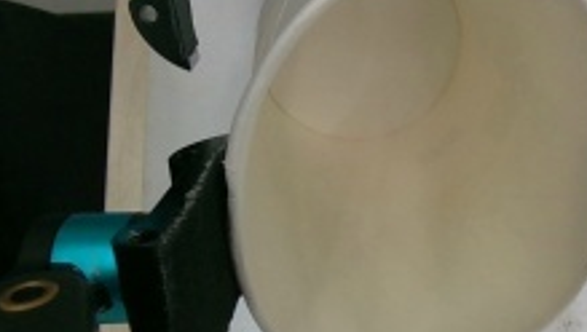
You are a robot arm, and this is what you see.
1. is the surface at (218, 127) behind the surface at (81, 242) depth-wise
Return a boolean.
True
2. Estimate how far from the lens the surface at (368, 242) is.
4.8 in
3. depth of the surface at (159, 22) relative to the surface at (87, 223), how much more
1.6 in
